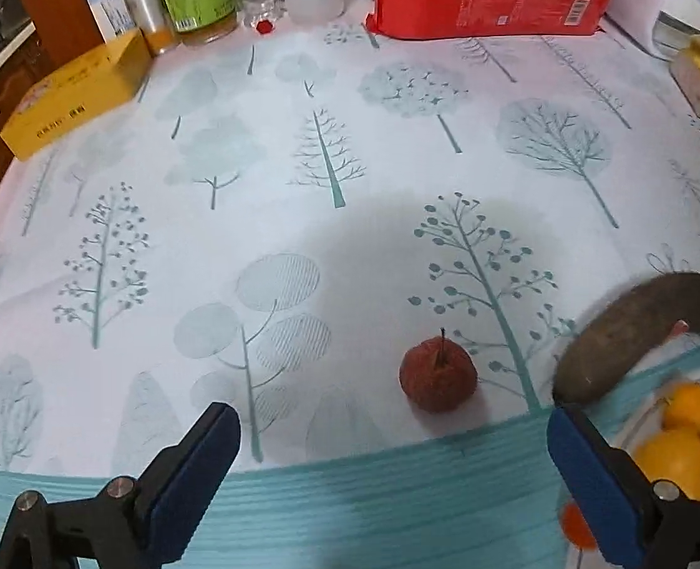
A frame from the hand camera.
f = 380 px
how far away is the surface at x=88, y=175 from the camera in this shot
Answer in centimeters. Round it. 26 centimeters
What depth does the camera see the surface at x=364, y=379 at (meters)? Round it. 0.17 meters
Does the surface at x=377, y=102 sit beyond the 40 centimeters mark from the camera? no
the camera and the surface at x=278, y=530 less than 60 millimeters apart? no
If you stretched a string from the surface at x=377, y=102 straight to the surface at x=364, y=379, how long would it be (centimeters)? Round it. 20 centimeters
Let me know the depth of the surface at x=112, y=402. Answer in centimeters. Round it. 17 centimeters
